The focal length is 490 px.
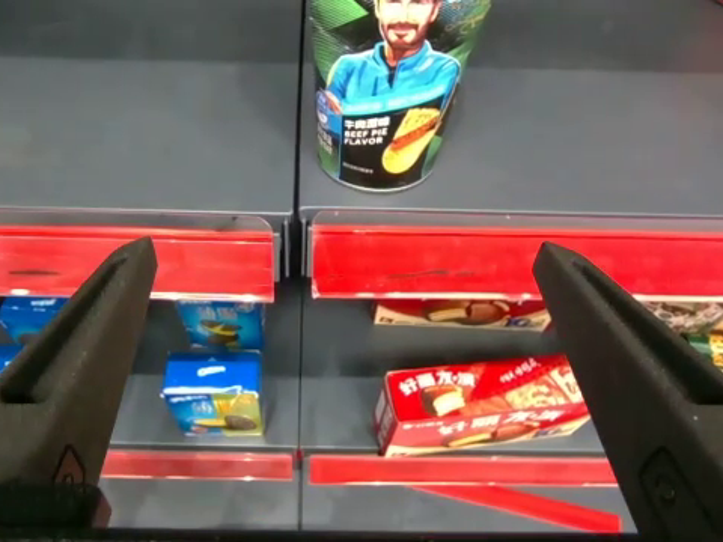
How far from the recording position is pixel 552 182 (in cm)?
27.0

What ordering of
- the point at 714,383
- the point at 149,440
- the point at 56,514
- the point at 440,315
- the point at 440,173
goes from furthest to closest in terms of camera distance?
the point at 440,315 > the point at 149,440 > the point at 440,173 > the point at 714,383 > the point at 56,514

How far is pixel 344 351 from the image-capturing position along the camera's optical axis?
613mm

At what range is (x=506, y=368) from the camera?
0.518 meters

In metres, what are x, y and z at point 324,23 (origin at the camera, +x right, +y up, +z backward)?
(-0.016, 0.102, -0.201)

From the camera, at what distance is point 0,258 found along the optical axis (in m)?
0.234

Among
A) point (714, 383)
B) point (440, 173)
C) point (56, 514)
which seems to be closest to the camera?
point (56, 514)

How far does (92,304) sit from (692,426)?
105 mm

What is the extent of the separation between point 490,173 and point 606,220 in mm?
61

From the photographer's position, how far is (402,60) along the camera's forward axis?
204 millimetres

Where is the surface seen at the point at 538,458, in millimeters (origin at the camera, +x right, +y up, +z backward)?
(197, -211, -573)

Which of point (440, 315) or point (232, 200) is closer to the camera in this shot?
point (232, 200)

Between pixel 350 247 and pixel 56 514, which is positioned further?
pixel 350 247

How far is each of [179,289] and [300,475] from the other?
1.386 feet

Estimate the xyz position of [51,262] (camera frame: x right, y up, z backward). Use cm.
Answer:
(-15.9, 0.4, -23.8)

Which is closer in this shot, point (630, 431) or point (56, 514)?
point (56, 514)

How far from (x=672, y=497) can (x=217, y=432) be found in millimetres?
513

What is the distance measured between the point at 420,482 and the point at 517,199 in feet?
1.378

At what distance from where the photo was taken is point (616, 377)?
0.318 ft

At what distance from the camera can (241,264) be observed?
0.802ft

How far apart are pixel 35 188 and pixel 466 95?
25.1 centimetres

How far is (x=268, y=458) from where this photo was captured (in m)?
0.543

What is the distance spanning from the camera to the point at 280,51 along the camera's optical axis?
322 millimetres
